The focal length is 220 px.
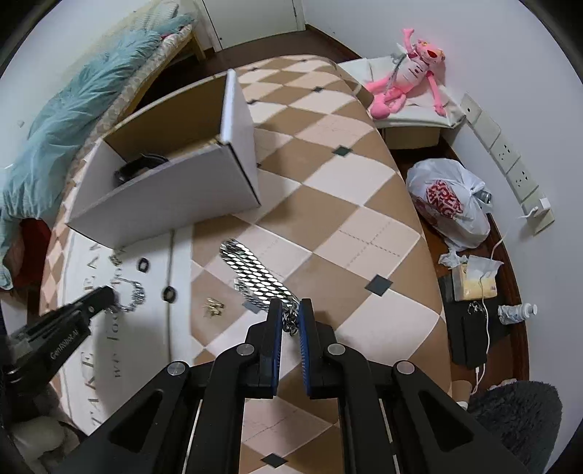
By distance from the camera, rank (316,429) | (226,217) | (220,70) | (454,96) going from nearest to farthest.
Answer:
(316,429) → (226,217) → (454,96) → (220,70)

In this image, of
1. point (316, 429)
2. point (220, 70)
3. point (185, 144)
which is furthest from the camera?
point (220, 70)

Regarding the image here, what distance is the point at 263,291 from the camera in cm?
15.0

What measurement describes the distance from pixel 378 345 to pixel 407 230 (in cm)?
8.3

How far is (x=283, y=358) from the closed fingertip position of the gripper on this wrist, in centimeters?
3.5

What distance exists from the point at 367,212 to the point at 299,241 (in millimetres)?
55

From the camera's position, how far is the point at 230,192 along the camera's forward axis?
0.154 meters

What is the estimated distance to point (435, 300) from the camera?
0.419 ft

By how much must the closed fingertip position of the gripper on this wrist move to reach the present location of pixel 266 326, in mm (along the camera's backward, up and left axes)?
(37, 3, 11)

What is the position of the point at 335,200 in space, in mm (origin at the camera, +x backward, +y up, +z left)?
(-168, 37, -35)

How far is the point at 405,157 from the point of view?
66.6cm

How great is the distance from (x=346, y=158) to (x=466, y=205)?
0.448m

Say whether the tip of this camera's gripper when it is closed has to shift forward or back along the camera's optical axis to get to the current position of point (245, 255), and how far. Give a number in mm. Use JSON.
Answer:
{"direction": "forward", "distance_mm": 34}

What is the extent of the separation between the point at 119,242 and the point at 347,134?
0.252 meters

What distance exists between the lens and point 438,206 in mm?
455

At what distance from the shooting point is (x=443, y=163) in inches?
20.25

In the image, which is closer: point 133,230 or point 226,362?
point 226,362

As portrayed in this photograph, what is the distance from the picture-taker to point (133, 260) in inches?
7.16

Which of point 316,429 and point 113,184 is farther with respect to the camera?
point 113,184

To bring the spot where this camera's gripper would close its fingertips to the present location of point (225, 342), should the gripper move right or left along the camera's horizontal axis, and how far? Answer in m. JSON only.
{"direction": "left", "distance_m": 0.045}

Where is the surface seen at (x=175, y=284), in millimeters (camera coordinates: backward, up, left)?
(-165, -30, 93)

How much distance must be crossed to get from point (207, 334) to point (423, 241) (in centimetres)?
17.2

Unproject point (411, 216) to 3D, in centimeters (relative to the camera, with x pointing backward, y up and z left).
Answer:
(-15.2, 2.4, -9.3)

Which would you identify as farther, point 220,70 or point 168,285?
point 220,70

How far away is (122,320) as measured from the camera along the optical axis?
0.529ft

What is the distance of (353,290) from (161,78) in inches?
102.52

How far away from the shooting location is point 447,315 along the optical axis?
1.560ft
